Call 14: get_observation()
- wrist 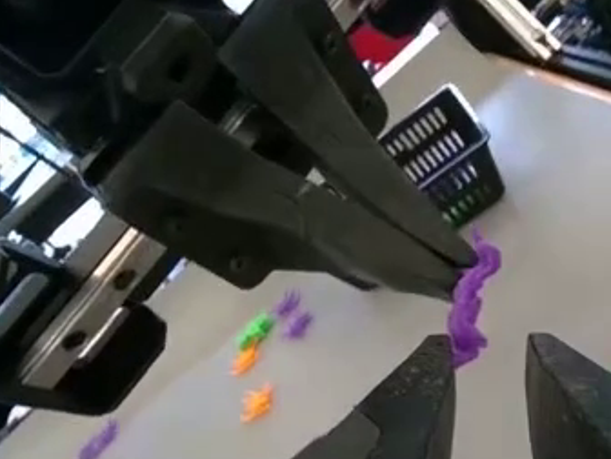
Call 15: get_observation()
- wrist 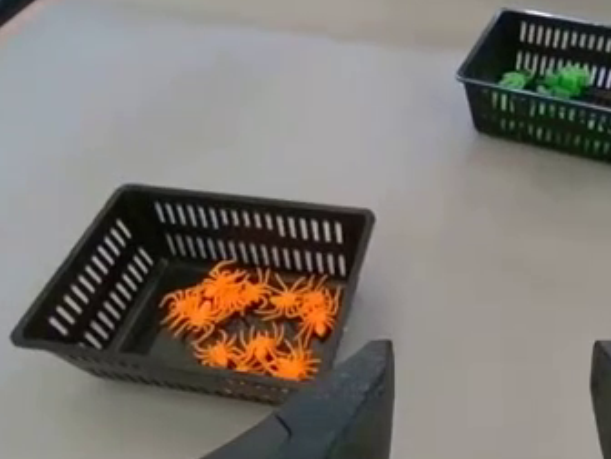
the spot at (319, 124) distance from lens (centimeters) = 49.1
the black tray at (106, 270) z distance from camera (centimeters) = 37.0
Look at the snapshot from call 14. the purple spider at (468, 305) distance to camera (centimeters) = 12.1
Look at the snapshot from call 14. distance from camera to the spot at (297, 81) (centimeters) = 13.8
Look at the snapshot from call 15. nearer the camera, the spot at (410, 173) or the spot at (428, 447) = spot at (428, 447)
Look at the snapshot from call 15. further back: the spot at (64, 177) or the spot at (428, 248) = spot at (64, 177)
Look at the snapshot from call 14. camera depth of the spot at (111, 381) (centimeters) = 18.2
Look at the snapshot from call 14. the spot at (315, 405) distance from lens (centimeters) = 39.1
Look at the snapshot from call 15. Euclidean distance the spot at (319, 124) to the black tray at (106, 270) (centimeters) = 20.6
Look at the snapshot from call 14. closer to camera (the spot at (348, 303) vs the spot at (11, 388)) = spot at (11, 388)
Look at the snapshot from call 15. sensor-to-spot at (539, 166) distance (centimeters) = 42.1
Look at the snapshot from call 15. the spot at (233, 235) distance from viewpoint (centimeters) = 37.6
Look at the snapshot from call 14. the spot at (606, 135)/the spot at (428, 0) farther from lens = spot at (606, 135)
